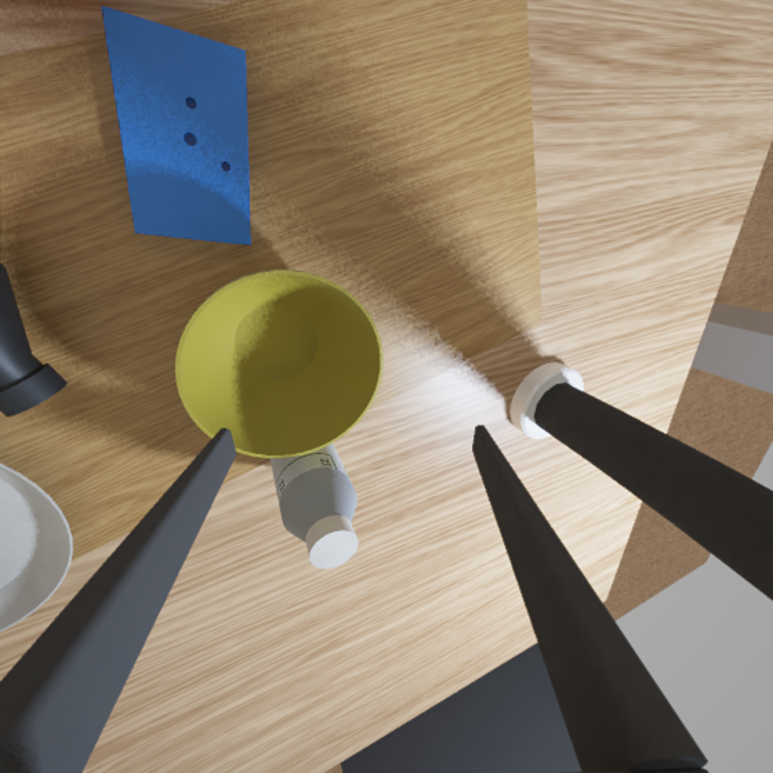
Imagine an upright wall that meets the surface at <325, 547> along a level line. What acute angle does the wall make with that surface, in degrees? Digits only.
89
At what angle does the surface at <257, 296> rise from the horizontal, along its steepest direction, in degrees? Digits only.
51
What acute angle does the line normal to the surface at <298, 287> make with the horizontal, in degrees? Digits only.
31
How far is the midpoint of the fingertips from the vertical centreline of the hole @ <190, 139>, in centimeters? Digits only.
12.6
